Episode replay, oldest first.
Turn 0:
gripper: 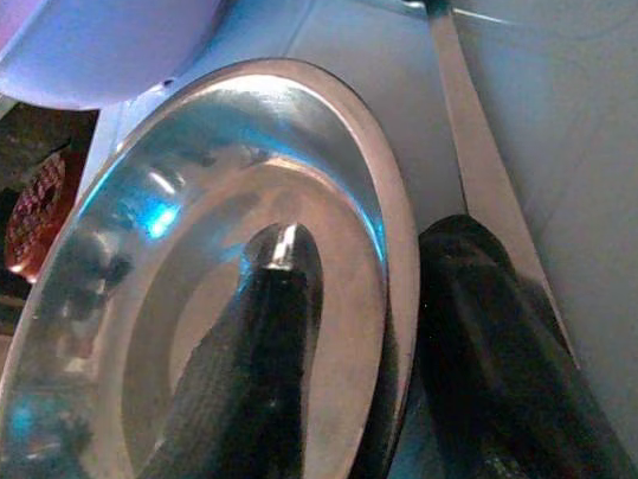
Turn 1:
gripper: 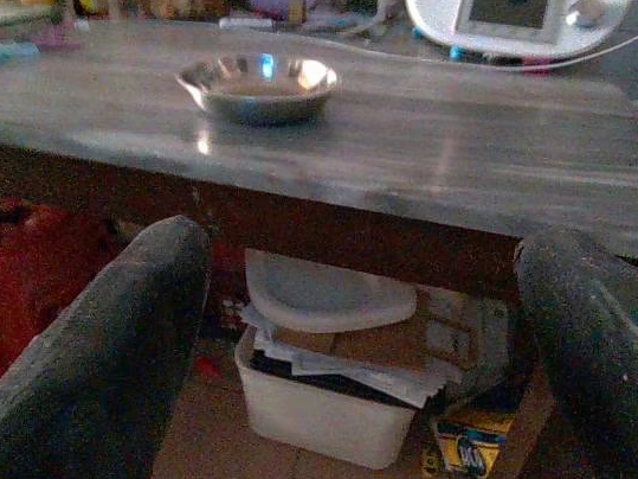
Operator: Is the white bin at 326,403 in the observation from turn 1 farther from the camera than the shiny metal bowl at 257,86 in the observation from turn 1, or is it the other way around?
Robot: the white bin
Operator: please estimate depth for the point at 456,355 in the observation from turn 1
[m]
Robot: 0.78m
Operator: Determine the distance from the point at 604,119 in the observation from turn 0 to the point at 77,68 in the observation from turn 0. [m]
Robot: 0.17m
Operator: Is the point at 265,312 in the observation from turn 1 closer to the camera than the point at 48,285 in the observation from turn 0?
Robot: no
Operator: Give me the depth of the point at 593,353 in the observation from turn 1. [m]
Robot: 0.07m
